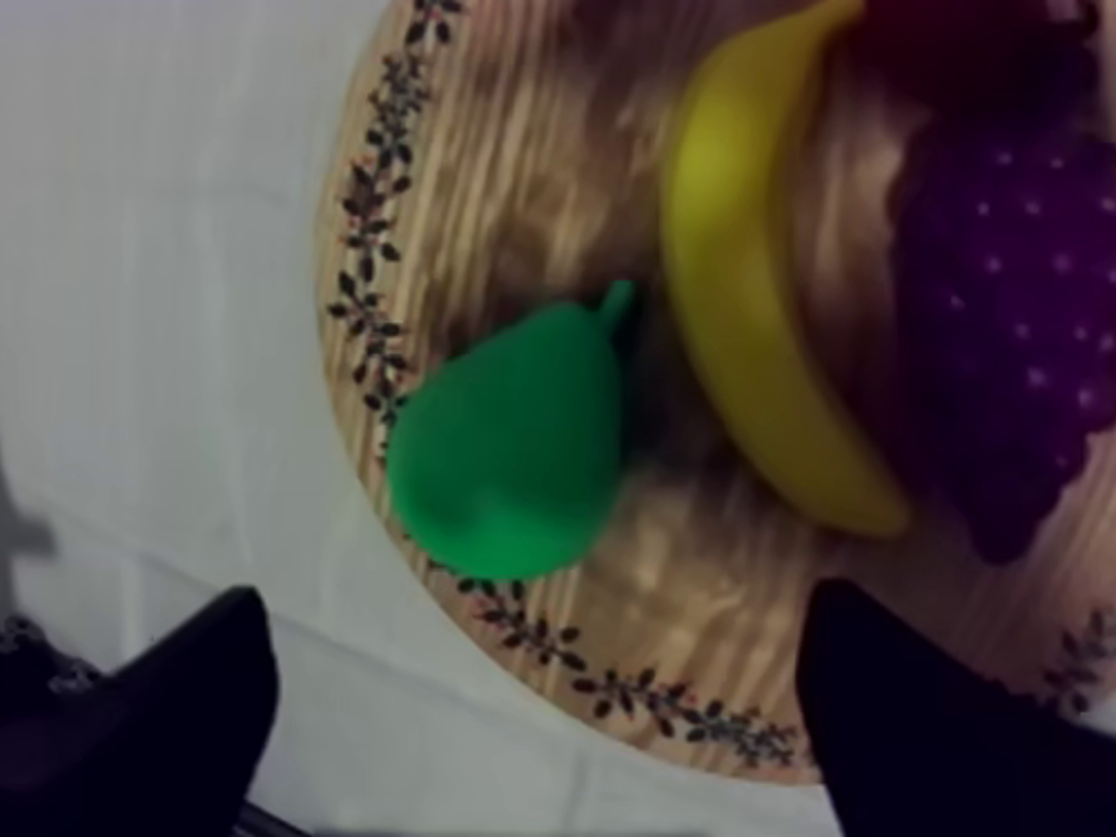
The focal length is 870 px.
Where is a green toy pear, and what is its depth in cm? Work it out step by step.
Location: (511, 446)
Edge pixels: (495, 583), (514, 323)
Apparent size = √((514 - 495)² + (583 - 323)²) = 261 px
Real size ≈ 7.3 cm
Depth = focal length × real size / apparent size = 870 × 7.3 / 261 = 24.3 cm
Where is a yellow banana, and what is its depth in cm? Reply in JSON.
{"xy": [756, 335], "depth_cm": 21.3}
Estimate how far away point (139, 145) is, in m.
0.32
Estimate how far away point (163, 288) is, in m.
0.33
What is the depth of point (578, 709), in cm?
29.0
